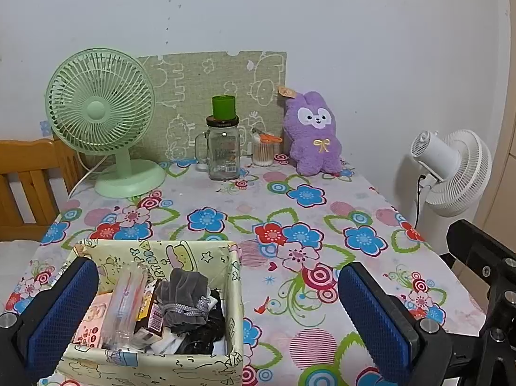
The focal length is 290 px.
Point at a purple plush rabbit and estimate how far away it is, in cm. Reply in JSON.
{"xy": [312, 136], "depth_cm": 65.8}
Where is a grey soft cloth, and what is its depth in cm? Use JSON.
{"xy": [183, 295], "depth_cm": 24.3}
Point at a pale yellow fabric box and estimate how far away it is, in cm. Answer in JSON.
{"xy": [162, 375], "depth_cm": 20.2}
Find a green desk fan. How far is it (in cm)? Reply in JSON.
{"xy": [103, 126], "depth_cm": 49.9}
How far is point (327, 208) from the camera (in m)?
0.538
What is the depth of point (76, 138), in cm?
50.9
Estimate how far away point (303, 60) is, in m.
0.695
